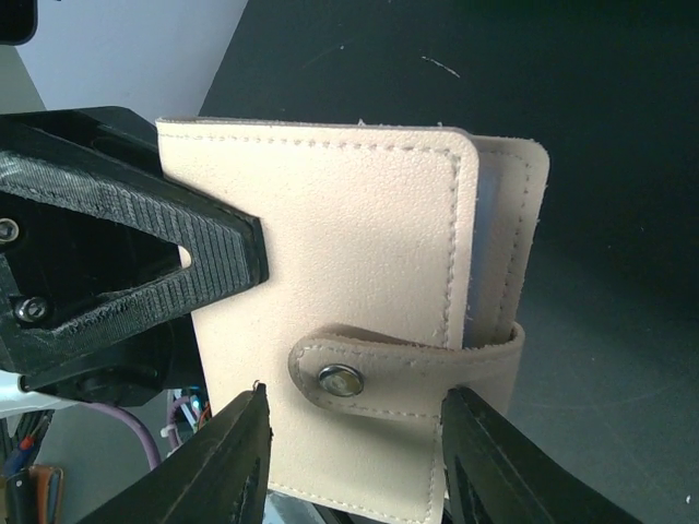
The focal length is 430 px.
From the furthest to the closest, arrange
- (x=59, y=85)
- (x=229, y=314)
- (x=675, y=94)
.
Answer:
1. (x=59, y=85)
2. (x=675, y=94)
3. (x=229, y=314)

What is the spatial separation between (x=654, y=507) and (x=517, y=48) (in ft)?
0.855

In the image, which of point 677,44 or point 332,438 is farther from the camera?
point 677,44

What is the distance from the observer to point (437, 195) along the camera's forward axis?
0.073 meters

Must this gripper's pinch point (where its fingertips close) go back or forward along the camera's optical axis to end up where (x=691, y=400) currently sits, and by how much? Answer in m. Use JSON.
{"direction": "forward", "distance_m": 0.092}

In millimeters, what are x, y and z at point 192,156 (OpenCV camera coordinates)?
(-33, -23, 91)

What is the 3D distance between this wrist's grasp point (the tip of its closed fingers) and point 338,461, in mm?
21

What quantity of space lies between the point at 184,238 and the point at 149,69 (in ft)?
1.798

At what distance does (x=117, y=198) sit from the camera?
0.093 meters

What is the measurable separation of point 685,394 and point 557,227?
3.85 inches

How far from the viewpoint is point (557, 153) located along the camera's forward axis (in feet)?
0.797

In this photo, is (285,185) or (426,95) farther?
(426,95)

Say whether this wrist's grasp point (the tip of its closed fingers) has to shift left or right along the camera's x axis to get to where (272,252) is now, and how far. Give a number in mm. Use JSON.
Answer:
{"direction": "left", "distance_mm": 18}

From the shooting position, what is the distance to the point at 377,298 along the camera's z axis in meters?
0.087

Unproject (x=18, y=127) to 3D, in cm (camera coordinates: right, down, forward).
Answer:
(-7.5, -3.1, 9.7)

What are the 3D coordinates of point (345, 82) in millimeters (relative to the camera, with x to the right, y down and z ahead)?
(1, -156, 368)

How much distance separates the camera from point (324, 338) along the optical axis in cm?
9.2

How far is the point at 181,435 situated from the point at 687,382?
0.411 meters

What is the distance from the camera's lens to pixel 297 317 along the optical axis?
0.096m

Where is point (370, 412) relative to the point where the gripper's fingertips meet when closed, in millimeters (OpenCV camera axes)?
(3, 0, 0)

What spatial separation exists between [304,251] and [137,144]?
5.7cm

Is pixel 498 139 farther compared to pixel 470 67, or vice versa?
pixel 470 67

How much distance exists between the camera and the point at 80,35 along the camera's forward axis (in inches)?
18.83

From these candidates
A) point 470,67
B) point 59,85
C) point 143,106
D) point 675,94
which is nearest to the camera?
point 675,94

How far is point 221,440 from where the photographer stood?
0.227 feet

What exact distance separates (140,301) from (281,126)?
0.188ft

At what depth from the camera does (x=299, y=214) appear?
0.281 feet
